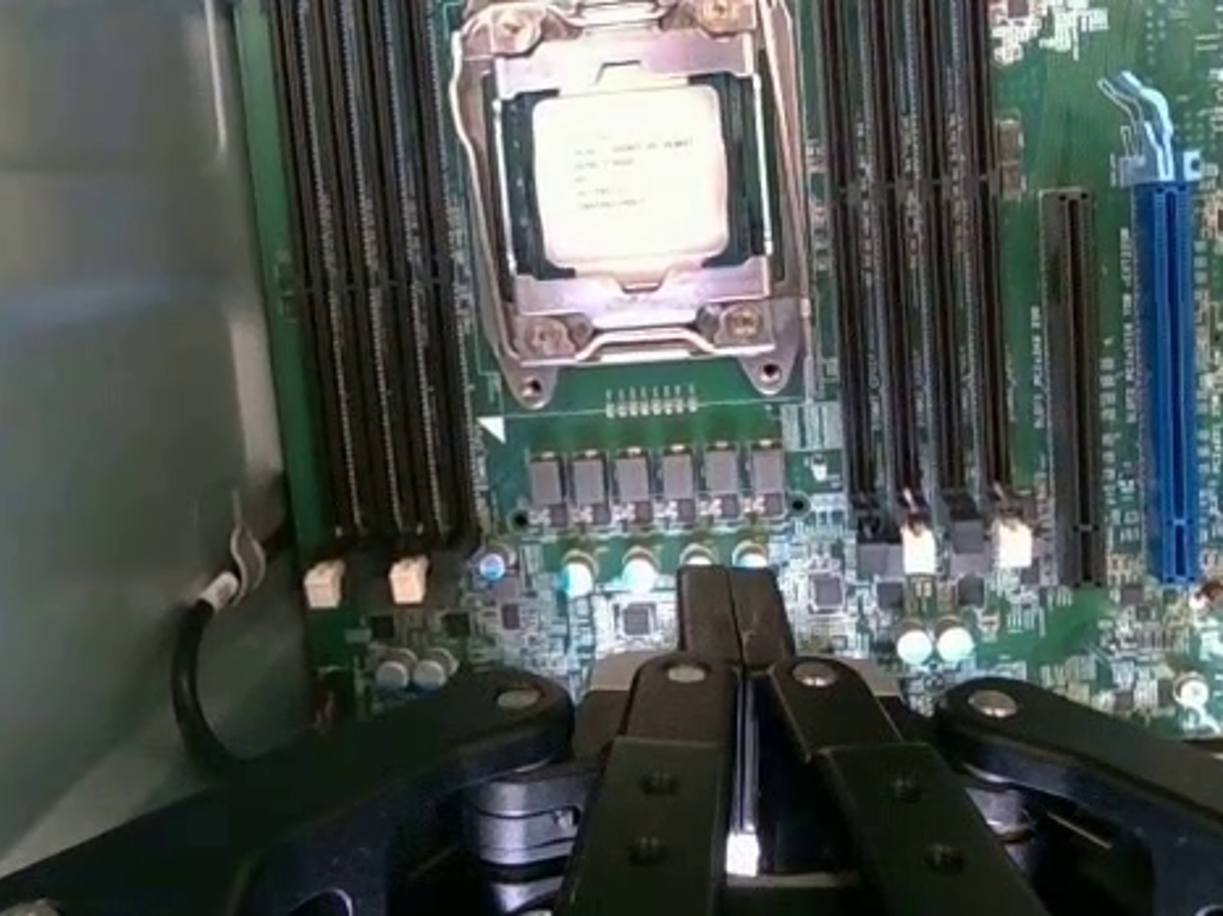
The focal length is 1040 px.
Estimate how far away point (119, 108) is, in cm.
20.0
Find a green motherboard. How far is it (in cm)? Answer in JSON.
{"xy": [1119, 14], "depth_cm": 22.6}
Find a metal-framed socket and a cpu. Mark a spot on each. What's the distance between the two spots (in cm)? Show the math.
Metal-framed socket: at (494, 240), depth ≈ 23.9 cm
Cpu: at (628, 174), depth ≈ 23.1 cm
Difference in the image plane ≈ 3.4 cm
Depth difference = 23.9 − 23.1 = 0.8 cm
Straight-line distance = √(difference in the image plane² + depth difference²) = √(3.4² + 0.8²) = 3.5 cm
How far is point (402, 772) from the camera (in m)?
0.09
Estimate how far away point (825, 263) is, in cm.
23.4
